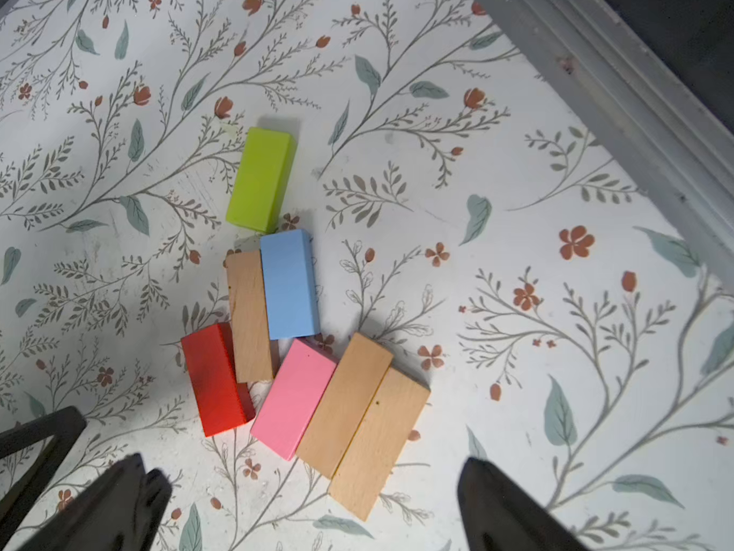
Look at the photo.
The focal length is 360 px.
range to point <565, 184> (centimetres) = 21.5
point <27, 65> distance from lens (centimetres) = 27.3
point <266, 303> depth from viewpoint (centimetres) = 21.3
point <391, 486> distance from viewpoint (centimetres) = 20.9
